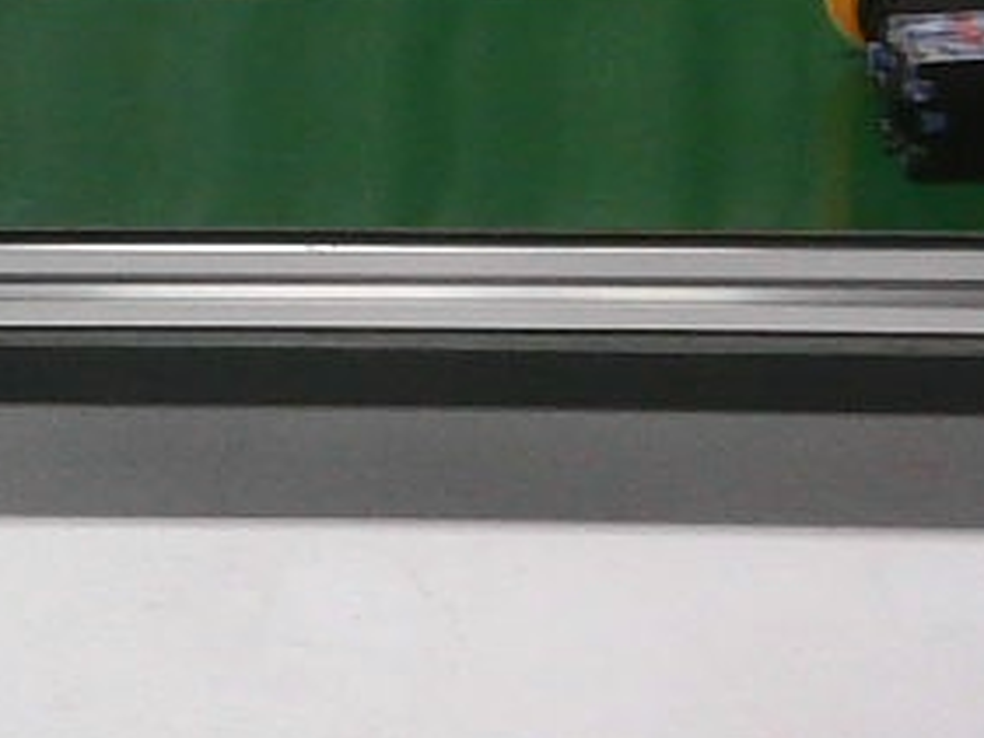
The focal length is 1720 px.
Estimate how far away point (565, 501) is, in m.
0.385
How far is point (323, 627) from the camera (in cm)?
34.9
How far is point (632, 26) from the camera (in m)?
0.460
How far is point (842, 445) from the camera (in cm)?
40.1
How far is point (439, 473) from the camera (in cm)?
39.5
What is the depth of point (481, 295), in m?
0.366
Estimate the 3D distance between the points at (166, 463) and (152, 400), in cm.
2.8
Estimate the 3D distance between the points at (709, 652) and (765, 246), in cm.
8.2
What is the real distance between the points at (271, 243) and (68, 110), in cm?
8.4
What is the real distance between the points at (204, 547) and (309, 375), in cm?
6.8
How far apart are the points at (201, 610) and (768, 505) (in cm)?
12.4
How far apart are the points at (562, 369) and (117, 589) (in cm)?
12.3
